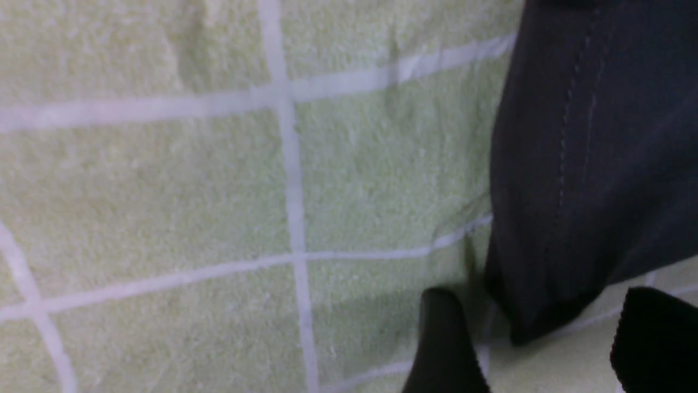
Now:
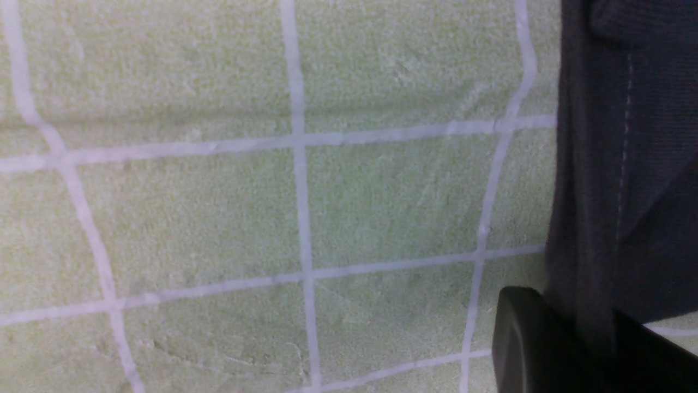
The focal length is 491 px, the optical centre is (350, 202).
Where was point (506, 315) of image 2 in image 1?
on the gripper
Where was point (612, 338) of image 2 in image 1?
on the gripper
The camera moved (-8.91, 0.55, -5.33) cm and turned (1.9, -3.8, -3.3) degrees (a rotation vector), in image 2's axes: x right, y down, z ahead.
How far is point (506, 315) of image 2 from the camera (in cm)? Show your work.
Match in image 1: it moves with the camera, so can't triangulate
Depth ≈ 10.9 cm
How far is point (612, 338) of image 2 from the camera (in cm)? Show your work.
Match in image 1: it moves with the camera, so can't triangulate
Depth ≈ 9.5 cm
